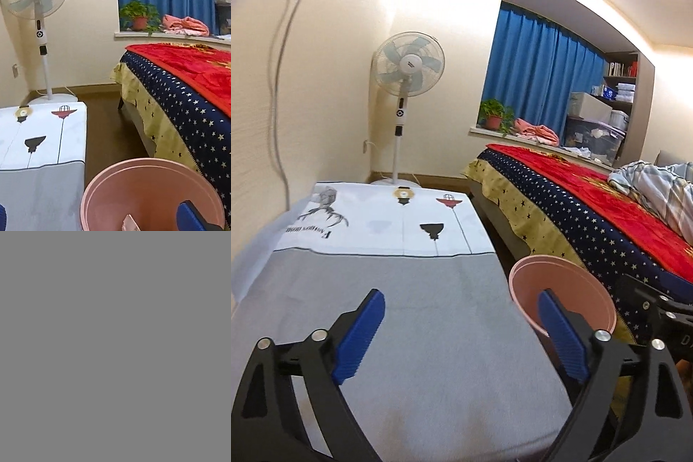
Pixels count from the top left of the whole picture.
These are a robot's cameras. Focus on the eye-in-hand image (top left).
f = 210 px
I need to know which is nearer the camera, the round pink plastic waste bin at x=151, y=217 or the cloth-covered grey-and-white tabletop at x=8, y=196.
The cloth-covered grey-and-white tabletop
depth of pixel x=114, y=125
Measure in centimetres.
131.8 cm
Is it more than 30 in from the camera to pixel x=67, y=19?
Yes
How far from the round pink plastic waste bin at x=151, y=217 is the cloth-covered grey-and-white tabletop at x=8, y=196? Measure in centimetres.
33.3 cm
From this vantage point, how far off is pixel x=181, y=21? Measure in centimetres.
170.5 cm
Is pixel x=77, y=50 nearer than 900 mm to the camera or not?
No
